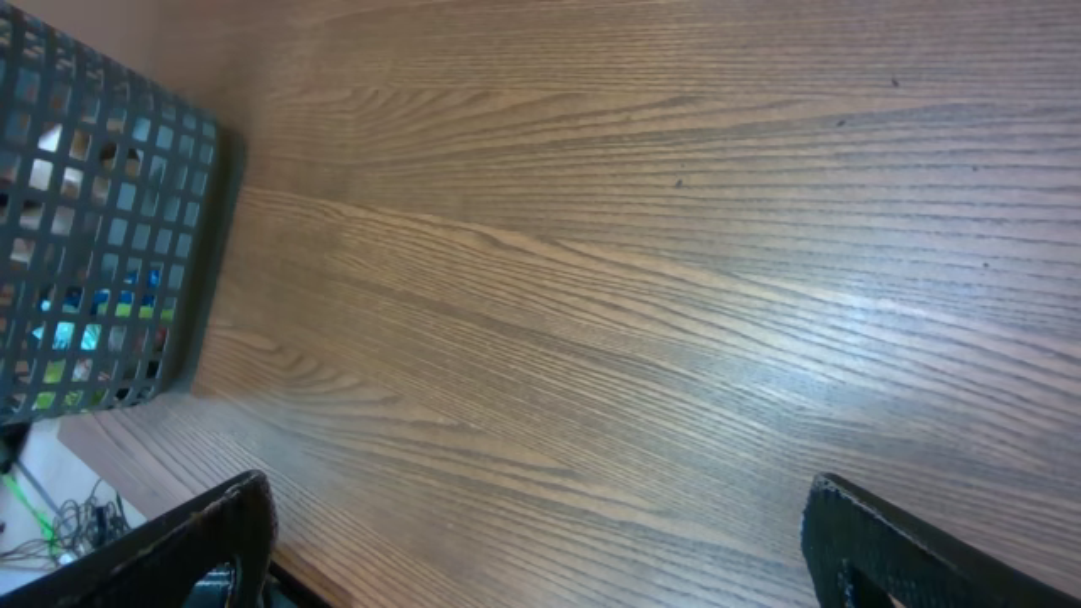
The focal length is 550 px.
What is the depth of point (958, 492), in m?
0.29
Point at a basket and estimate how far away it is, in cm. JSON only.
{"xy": [119, 157], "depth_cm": 54.1}
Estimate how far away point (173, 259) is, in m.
0.61
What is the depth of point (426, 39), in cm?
53.9
